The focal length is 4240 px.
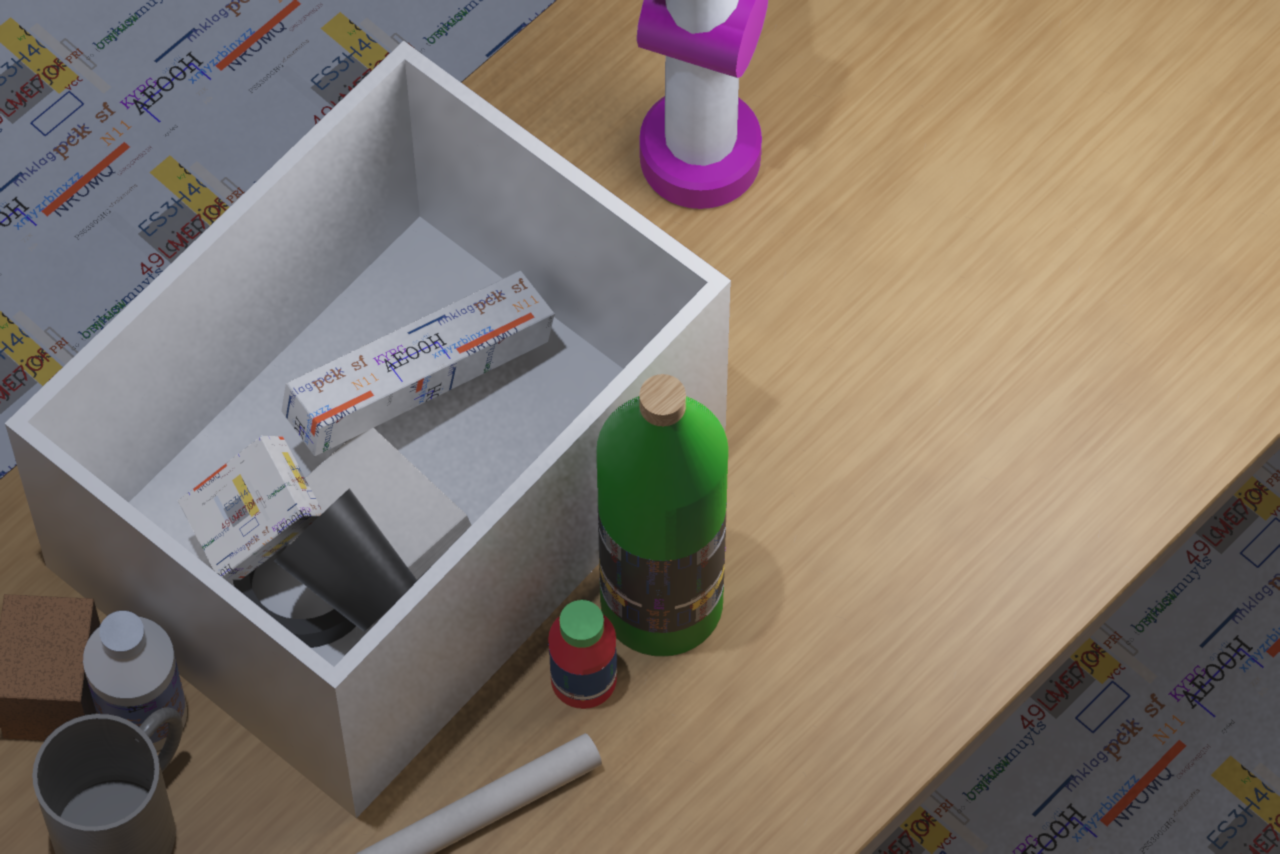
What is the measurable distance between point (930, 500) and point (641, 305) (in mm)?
258

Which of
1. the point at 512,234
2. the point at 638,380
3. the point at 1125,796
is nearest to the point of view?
the point at 638,380

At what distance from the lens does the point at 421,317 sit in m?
3.128

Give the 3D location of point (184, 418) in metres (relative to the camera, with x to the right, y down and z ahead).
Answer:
(-0.328, -0.006, 3.046)

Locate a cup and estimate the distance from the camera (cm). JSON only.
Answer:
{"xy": [348, 562], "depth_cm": 289.6}

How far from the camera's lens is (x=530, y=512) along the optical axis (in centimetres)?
285.0

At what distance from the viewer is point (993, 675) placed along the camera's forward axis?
299.5 cm

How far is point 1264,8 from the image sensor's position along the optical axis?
325.6cm

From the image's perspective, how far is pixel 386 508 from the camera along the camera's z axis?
2.984m

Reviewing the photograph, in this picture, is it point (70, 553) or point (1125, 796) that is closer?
point (70, 553)

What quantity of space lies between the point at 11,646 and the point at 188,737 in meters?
0.143

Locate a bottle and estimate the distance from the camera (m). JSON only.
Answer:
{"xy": [133, 671], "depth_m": 2.874}

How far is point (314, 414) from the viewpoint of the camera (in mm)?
2973

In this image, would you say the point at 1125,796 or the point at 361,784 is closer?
the point at 361,784

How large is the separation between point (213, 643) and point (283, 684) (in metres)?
0.074

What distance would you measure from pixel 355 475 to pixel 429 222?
0.251 meters

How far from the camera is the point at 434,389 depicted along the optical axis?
119.34 inches

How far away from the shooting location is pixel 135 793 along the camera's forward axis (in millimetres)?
2950

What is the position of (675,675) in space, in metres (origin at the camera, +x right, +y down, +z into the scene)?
(0.025, 0.176, 2.995)
